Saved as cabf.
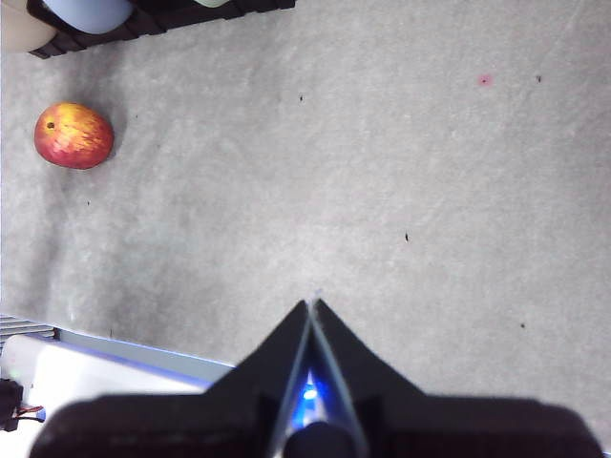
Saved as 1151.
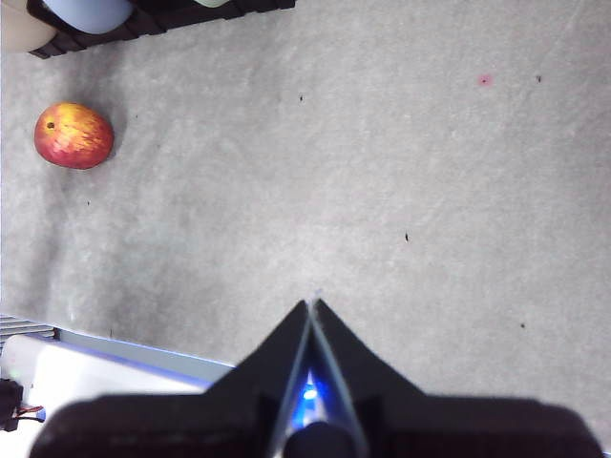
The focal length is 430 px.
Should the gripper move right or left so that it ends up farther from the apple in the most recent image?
Right.
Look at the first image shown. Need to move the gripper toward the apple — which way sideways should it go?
Left.
